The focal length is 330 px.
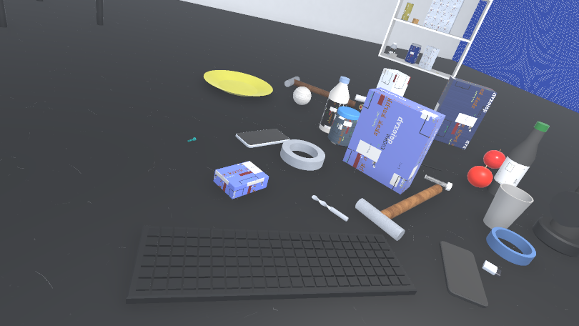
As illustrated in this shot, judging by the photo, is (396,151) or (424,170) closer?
(396,151)

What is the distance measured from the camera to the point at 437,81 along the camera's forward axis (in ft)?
7.850

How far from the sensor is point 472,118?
3.893 feet

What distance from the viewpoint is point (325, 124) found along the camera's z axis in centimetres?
104.4

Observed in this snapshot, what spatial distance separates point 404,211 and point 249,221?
0.361 meters

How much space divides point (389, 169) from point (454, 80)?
548mm

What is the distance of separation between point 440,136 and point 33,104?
4.116ft

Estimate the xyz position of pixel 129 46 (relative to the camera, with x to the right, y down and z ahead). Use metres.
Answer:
(-0.631, -0.457, 1.305)

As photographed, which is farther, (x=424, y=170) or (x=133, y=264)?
(x=424, y=170)

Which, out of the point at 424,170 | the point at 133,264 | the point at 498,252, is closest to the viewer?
the point at 133,264

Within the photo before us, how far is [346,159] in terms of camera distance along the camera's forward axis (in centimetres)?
90.2

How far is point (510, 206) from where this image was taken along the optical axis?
749 mm

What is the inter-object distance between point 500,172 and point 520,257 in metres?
0.332

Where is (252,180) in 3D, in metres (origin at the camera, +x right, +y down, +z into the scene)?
(-0.074, 0.035, 0.670)

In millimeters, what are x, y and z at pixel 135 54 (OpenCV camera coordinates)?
(-577, -406, 1244)

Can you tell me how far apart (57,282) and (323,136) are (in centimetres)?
75.6

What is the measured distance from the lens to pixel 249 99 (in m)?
1.140

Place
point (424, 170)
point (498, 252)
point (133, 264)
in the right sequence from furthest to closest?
1. point (424, 170)
2. point (498, 252)
3. point (133, 264)

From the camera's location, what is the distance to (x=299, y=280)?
498mm

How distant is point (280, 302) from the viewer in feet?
1.571

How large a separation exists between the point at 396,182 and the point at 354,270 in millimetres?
350

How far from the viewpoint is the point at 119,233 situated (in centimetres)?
51.4
